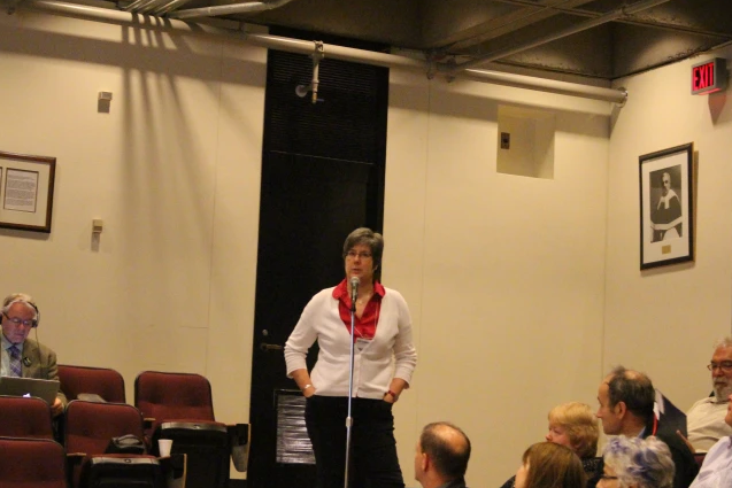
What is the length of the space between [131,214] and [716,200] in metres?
3.76

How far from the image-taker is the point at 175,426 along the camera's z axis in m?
11.4

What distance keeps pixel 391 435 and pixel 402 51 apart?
21.7 ft

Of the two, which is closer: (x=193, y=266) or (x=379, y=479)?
(x=379, y=479)

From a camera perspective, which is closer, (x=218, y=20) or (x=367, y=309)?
(x=367, y=309)

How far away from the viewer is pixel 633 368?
15322 mm

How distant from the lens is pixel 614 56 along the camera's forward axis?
53.8 feet

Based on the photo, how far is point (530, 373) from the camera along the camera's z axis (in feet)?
51.7

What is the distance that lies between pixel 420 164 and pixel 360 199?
0.49 meters

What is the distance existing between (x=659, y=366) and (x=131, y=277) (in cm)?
366

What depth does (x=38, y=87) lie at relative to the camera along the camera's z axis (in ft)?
44.7

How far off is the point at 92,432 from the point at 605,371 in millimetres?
5798

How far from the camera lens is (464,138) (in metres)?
15.7

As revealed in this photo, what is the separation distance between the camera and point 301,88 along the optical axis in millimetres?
14833

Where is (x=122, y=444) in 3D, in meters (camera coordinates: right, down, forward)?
(-1.16, 0.96, 10.59)

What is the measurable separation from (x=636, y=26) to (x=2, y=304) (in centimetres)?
533

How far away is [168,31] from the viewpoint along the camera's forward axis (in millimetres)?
14312

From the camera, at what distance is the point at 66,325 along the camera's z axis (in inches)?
532

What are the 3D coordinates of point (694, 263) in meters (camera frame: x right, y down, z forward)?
(2.16, 0.13, 14.58)

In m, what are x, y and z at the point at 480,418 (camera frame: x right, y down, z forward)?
(0.80, 1.22, 15.44)
